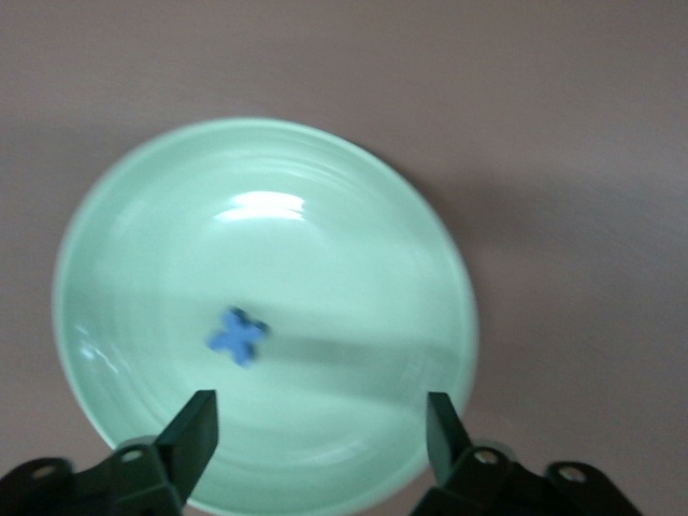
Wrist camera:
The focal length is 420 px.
The green plate at [430, 268]: how far in front of the fingers, along the direction the hand points?

32mm

up or down in the picture so the gripper points at the green plate at [430, 268]

Up

Work out how far left or right the green plate at [430, 268] is from the claw.

Right by 48mm

